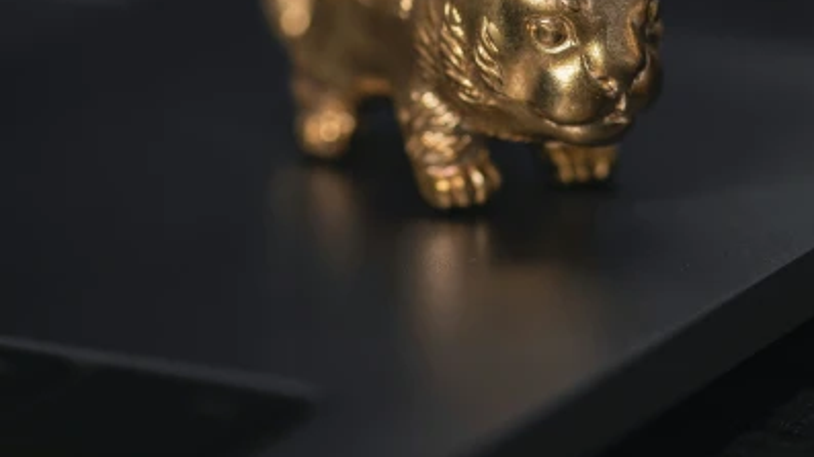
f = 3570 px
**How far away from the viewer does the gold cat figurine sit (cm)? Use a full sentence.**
From where the picture was taken, the gold cat figurine is about 28.6 centimeters away.

